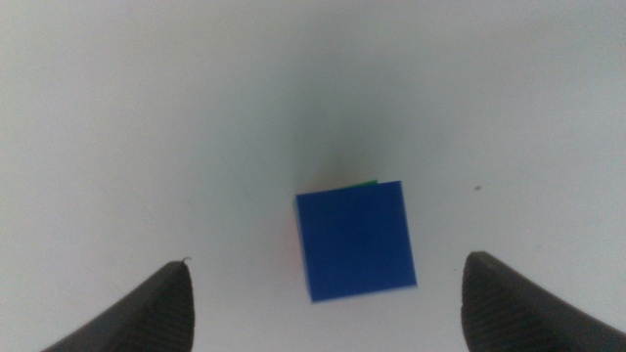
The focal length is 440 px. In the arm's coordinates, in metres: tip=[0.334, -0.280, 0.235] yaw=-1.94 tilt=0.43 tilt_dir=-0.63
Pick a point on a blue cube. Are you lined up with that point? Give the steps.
Blue cube: at (357, 254)
Where the gripper would land: (288, 234)
Error right in the picture ≈ 0.028 m
Error up in the picture ≈ -0.002 m
Picture right, in the arm's axes = (cos(yaw), sin(yaw)) = (cos(-1.94), sin(-1.94)) = (-0.361, -0.933)
Picture up, in the arm's axes = (-sin(yaw), cos(yaw)) = (0.933, -0.361)
Move = error right · picture right + error up · picture up = 0.028 · (-0.361, -0.933) + (-0.002) · (0.933, -0.361) = (-0.012, -0.025) m
New position = tip + move = (0.334, -0.280) + (-0.012, -0.025) = (0.322, -0.305) m
Length of the move = √((-0.012)² + (-0.025)²) = 0.028 m
Lined up (within 0.02 m)? 0.028 ≥ 0.02, so no
